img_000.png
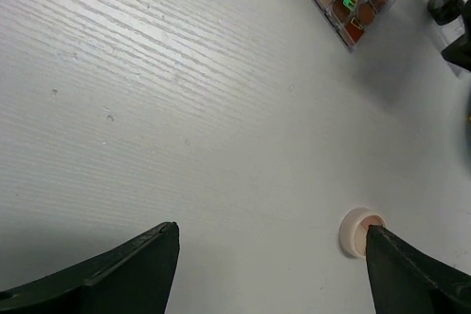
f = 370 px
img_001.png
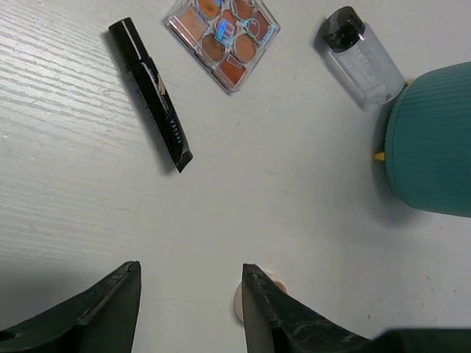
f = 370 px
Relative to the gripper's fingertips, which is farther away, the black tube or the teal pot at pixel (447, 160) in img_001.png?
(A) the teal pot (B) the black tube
A
